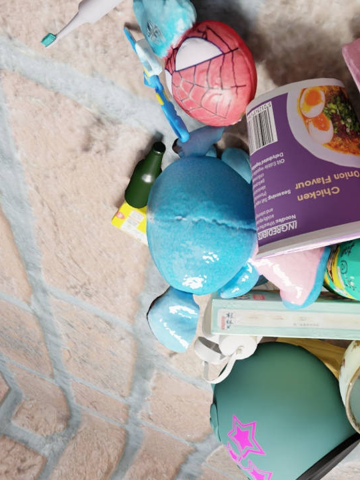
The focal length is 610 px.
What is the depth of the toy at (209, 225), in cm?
57.5
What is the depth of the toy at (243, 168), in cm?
66.6
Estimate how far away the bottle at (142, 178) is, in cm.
70.4
